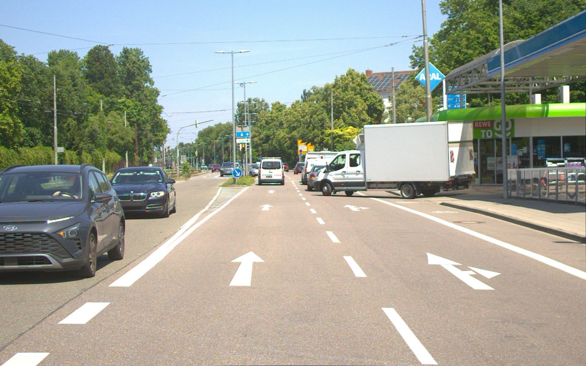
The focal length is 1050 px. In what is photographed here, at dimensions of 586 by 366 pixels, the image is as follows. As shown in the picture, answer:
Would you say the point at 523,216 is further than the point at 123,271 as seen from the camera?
Yes

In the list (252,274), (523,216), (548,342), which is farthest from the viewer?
(523,216)

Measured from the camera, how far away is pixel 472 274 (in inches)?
568

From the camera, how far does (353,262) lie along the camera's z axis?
1572 centimetres

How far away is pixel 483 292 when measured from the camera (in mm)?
12375

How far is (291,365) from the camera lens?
25.3 ft

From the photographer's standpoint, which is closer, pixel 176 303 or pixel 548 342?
pixel 548 342

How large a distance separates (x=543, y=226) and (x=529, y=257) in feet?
24.6

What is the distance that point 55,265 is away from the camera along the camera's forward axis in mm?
12901

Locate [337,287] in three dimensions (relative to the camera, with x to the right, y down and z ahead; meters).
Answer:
(0.55, 1.29, 12.56)

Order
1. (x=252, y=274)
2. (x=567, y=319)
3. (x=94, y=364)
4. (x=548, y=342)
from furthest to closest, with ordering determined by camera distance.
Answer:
(x=252, y=274)
(x=567, y=319)
(x=548, y=342)
(x=94, y=364)

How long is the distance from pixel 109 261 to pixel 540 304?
7122 mm

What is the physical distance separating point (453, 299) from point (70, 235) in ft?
15.7

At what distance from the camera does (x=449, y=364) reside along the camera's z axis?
7882 mm

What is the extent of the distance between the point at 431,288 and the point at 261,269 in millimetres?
2840

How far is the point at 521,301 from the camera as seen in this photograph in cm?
1162

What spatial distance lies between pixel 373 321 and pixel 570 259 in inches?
311

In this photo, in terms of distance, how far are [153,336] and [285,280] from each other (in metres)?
4.48

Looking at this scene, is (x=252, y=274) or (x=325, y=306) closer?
(x=325, y=306)

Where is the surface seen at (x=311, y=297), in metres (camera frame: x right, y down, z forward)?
(0.23, 1.31, 11.67)

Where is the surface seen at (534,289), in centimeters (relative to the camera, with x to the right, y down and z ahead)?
(300, 135, 1286)

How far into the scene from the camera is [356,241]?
64.9ft

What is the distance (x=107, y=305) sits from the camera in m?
10.9
